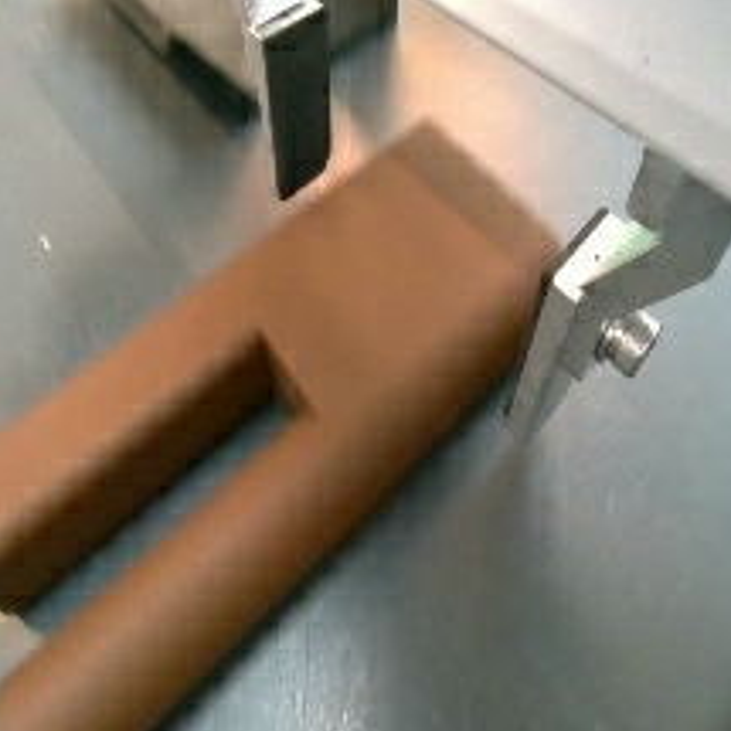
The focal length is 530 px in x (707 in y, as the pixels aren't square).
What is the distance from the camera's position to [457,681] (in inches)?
4.64

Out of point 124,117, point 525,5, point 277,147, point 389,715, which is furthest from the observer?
point 124,117

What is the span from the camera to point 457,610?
12.5 centimetres

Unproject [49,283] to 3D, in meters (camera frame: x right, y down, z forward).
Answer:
(-0.103, -0.020, 0.173)

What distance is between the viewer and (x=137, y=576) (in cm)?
10.8

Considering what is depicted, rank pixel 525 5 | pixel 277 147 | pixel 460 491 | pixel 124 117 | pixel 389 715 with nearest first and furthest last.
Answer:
pixel 525 5, pixel 389 715, pixel 460 491, pixel 277 147, pixel 124 117

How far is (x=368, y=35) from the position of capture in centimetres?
23.1

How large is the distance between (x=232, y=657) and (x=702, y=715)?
10.5cm

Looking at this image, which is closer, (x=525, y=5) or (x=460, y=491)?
(x=525, y=5)

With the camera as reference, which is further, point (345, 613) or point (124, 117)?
point (124, 117)

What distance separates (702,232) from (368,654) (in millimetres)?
92

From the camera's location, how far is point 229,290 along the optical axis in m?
0.138

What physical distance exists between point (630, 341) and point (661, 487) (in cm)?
4.8

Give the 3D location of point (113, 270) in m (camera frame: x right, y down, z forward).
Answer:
(-0.083, -0.023, 0.175)

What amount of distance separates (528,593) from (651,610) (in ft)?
0.094

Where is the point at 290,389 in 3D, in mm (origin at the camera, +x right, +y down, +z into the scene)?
(-18, 4, 132)

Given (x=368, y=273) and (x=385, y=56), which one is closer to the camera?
(x=368, y=273)

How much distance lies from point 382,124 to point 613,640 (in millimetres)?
153

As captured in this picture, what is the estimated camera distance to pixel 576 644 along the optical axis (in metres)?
0.121

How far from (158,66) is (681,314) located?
0.213 m

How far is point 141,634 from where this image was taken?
0.335 ft

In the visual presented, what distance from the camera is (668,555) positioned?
129 millimetres

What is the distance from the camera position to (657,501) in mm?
136
